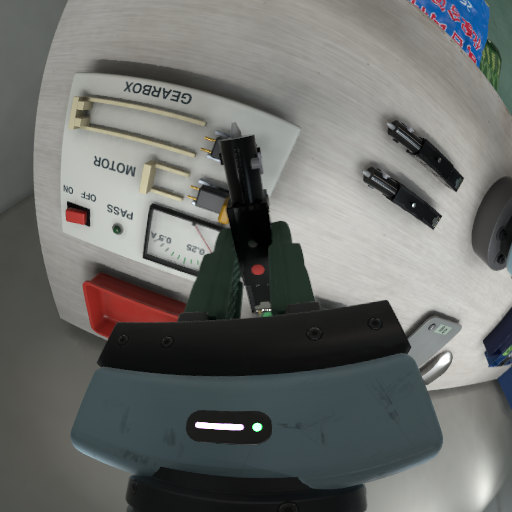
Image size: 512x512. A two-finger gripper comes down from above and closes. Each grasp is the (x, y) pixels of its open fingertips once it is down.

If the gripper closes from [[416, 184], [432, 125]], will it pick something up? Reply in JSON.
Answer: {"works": true}

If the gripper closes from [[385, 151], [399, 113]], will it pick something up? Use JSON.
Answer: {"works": false, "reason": "off_balance"}

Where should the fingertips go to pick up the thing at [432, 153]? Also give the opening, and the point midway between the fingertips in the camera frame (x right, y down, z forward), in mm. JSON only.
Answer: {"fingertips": [[416, 170], [432, 138]], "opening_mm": 47, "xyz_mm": [194, -117, 200]}

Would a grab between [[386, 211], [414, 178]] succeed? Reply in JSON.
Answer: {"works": true}

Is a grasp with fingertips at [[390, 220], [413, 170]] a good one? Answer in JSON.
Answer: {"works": true}

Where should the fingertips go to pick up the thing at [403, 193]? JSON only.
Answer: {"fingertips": [[392, 212], [411, 180]]}

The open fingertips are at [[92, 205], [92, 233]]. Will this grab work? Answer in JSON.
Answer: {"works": false, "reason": "misses"}

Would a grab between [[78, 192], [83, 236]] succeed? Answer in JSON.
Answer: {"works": true}

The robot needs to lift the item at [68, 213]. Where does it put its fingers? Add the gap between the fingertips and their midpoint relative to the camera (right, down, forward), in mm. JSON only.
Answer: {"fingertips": [[78, 200], [78, 228]], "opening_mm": 38, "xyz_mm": [-207, -48, 213]}

